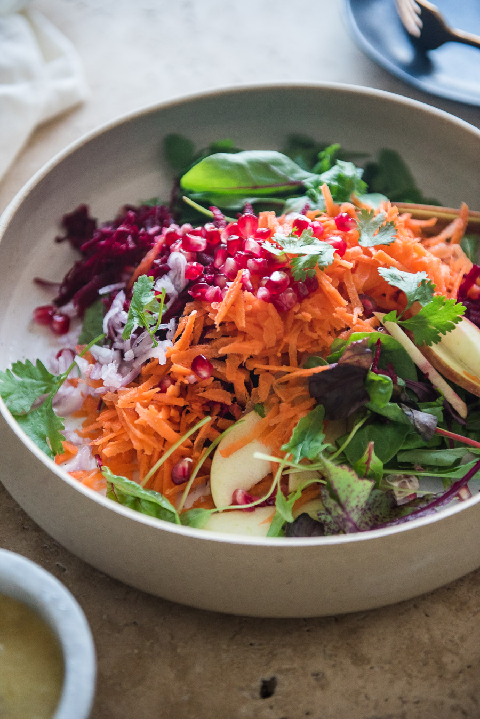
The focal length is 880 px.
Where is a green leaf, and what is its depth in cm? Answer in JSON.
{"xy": [245, 173], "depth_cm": 48.9}
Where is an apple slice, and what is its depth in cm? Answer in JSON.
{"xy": [237, 464], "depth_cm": 40.0}
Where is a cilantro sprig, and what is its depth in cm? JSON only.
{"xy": [430, 310], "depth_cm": 40.6}
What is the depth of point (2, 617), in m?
0.327
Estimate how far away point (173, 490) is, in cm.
39.7
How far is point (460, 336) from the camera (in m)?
0.419
